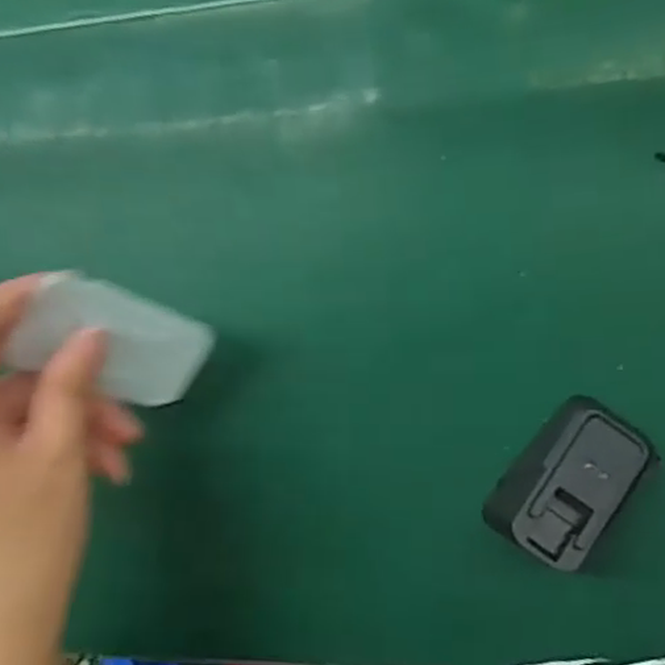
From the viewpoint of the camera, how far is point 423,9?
33.7 cm

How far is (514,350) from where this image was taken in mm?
375

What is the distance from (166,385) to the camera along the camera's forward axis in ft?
1.06

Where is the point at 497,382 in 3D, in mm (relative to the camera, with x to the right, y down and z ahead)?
(79, 25, 380)

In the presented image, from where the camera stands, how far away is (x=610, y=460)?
30.8cm

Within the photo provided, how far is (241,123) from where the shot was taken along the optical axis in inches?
13.91

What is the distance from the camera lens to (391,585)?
15.70 inches

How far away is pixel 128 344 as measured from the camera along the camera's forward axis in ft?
1.01

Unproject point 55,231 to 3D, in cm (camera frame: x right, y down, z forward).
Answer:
(-13.4, -4.8, 39.0)

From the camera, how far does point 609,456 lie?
308 millimetres

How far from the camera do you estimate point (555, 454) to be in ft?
1.01
